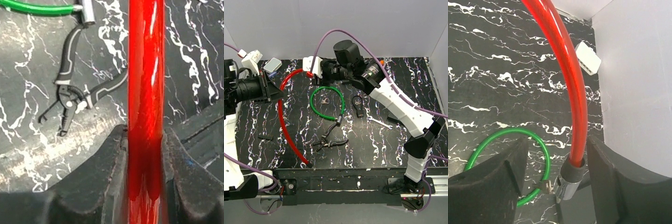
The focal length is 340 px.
point (x=62, y=85) observed depth: 523mm
line length point (x=195, y=195) to point (x=62, y=85): 461mm
distance between point (x=106, y=65) and point (x=148, y=146): 452mm
less depth (point (x=148, y=146) vs point (x=206, y=91)): Point (x=148, y=146)
point (x=106, y=65) z-depth: 565mm
lens-to-point (x=195, y=195) distance: 75mm
distance from point (x=162, y=142) to point (x=95, y=24): 465mm
